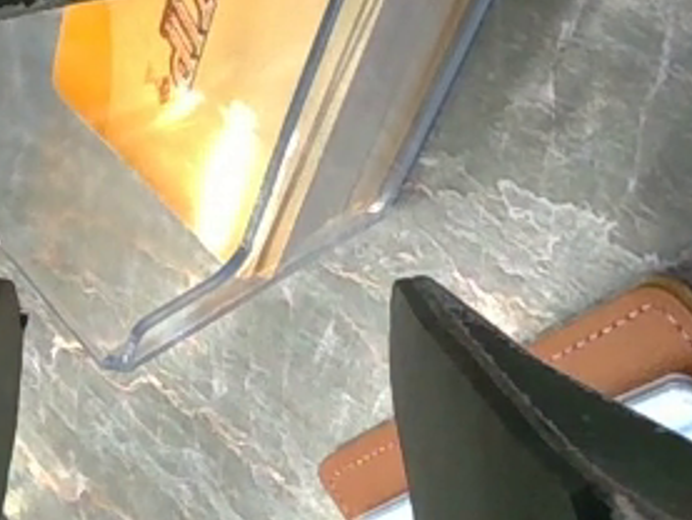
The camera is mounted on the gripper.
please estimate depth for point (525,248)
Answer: Depth: 181 mm.
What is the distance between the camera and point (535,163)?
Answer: Around 174 mm.
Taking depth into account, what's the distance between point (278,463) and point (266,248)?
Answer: Straight line: 95 mm.
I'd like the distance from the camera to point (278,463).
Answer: 252 mm from the camera.
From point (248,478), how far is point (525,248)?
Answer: Looks like 112 mm.
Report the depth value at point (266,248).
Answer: Estimated at 171 mm.
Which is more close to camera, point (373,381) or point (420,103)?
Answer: Closer: point (420,103)
